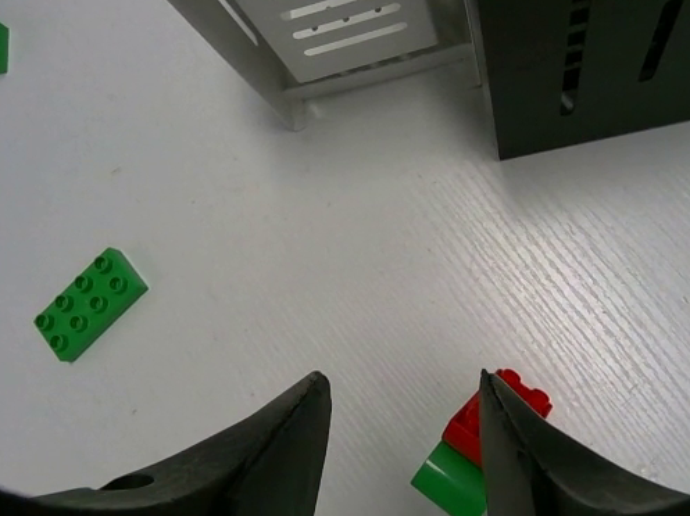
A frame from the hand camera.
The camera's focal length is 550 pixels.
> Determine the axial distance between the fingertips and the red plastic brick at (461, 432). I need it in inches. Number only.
0.9
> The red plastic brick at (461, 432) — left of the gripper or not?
Nope
